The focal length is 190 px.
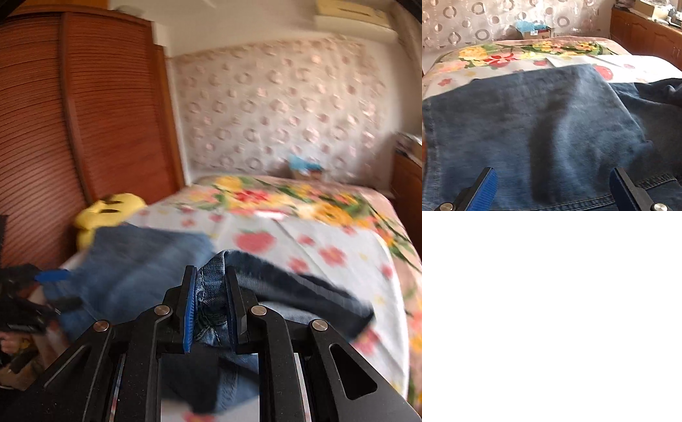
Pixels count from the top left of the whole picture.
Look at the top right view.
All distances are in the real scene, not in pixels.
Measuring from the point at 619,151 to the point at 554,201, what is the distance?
0.086 m

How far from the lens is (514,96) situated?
230mm

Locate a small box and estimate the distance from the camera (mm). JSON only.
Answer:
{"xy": [534, 33], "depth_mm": 1778}

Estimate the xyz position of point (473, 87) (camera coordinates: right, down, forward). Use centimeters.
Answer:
(-10.0, -2.4, 22.5)

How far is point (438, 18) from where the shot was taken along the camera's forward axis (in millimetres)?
1523

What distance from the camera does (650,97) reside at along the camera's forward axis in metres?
0.294

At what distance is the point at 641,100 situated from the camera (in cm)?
27.2

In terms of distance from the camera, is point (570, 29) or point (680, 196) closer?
point (680, 196)

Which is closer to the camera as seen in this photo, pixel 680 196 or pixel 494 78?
pixel 680 196

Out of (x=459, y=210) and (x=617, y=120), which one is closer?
(x=459, y=210)

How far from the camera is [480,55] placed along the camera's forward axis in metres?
1.140

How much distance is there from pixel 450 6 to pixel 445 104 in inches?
74.39

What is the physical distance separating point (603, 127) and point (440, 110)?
0.651ft

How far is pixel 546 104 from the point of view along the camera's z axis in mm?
224

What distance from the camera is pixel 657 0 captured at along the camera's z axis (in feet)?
5.092

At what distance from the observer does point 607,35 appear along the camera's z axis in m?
2.181

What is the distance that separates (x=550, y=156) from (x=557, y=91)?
8.8 centimetres

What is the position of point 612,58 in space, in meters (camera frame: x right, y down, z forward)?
(0.163, -0.130, 0.474)
